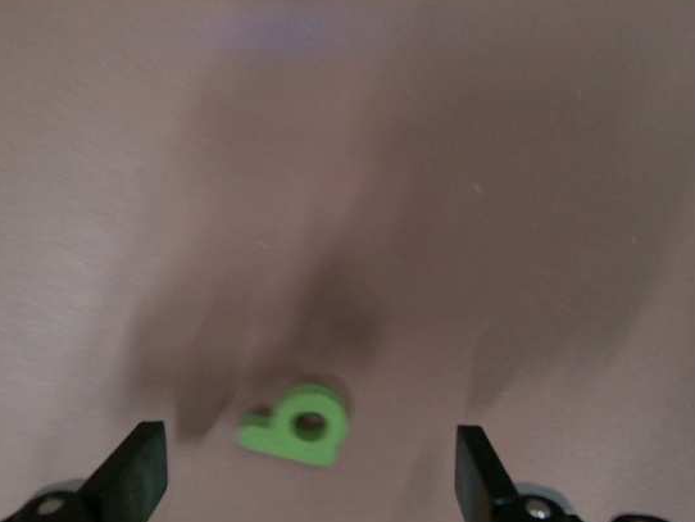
| depth at the point at 118,199 | 145 millimeters. |
| estimated 3D distance, the point at 396,258 to the point at 318,177 | 36 millimeters. |
| the point at 194,30 depth estimate | 139 millimeters. |
| the point at 480,300 depth (from camera) | 166 millimeters. |
